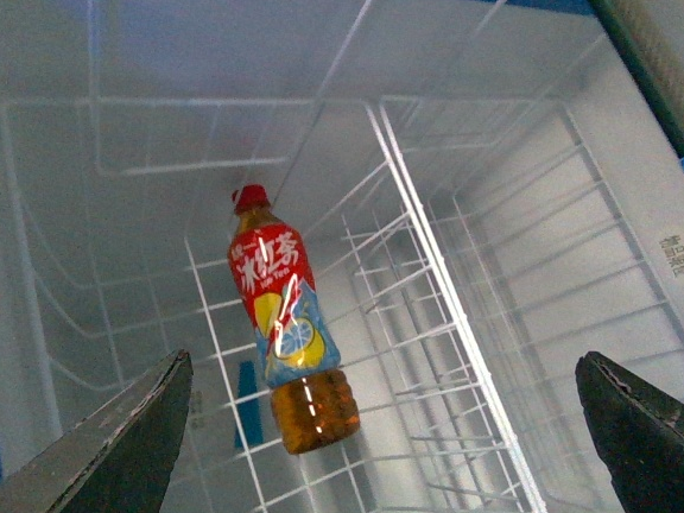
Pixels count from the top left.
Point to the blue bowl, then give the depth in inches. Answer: There isn't a blue bowl in this view.
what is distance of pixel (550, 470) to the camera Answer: Approx. 21.9 in
